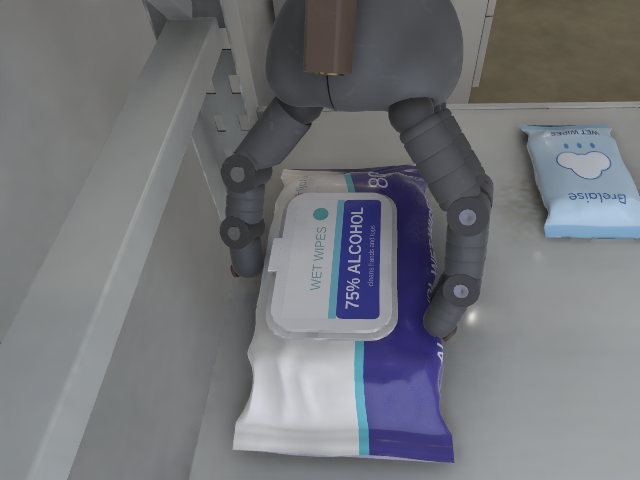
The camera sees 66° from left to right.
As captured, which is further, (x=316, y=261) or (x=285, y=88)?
(x=316, y=261)

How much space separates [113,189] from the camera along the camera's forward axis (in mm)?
233

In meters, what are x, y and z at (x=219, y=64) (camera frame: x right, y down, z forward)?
(-0.080, -0.140, 0.394)

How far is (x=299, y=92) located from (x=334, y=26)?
46 mm

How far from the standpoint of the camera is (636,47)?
1.544 m

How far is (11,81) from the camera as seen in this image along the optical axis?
14.23 inches

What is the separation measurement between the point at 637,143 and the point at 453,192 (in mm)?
237

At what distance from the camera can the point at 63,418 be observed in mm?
171

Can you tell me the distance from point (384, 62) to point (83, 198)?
0.149 metres

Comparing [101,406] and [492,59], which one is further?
[492,59]

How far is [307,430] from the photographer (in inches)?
9.34

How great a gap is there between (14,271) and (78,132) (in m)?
0.143

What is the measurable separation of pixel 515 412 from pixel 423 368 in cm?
6.1

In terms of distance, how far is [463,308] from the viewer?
224mm

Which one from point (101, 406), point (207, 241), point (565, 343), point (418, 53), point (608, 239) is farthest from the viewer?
point (207, 241)

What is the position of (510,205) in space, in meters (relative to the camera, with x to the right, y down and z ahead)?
(0.127, -0.023, 0.330)

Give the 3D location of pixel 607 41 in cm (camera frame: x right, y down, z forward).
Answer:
(91.7, -63.3, 157.5)

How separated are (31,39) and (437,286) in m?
0.359

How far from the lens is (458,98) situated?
139.4 cm

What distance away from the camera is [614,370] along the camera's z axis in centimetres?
25.7

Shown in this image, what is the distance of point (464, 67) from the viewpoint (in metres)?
1.317

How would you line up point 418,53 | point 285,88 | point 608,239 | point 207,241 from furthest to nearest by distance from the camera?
point 207,241
point 608,239
point 285,88
point 418,53

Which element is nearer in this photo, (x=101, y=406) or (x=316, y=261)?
(x=316, y=261)
